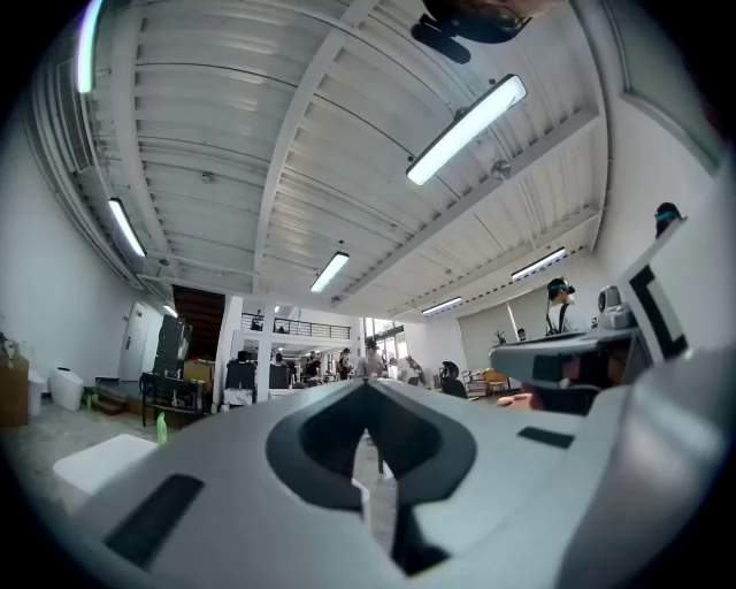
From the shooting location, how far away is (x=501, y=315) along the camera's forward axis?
4.261 m

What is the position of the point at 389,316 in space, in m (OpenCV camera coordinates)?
(0.679, 0.649, 4.969)

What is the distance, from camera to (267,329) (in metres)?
3.277

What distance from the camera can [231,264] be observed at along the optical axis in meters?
2.551

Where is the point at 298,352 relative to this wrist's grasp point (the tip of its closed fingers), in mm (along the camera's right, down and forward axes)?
(-2170, 1812, 5102)

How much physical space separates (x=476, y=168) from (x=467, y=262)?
1973mm

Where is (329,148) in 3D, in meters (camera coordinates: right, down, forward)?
(-0.320, -1.285, 1.246)

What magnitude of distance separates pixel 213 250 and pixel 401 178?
2.894 metres

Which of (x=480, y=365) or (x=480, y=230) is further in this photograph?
(x=480, y=365)

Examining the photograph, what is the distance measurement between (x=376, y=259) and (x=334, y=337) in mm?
3453

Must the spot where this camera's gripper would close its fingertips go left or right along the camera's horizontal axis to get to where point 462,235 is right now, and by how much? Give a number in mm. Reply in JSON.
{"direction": "right", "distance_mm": 1465}

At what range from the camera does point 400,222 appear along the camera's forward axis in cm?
211.3

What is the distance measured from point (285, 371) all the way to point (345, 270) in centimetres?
248.8

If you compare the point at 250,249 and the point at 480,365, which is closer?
the point at 250,249

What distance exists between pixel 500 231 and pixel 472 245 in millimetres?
521

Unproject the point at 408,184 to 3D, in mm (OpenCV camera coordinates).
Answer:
(452, -1160, 1620)

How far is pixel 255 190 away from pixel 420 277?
312.3 cm

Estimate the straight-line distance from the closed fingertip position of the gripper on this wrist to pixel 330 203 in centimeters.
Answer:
203.6

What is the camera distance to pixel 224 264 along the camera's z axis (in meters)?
2.534

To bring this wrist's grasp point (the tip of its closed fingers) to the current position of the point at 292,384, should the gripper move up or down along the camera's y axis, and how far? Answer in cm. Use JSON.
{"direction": "down", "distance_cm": 194.9}

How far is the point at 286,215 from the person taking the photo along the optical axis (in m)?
1.871

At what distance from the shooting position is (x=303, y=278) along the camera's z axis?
3207 millimetres

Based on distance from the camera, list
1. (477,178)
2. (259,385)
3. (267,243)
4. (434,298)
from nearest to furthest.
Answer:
(477,178) < (267,243) < (259,385) < (434,298)

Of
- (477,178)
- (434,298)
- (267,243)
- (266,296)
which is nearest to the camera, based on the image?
(477,178)

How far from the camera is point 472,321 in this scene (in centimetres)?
489.7

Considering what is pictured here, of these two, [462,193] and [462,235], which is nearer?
[462,193]

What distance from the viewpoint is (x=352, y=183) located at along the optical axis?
1.592m
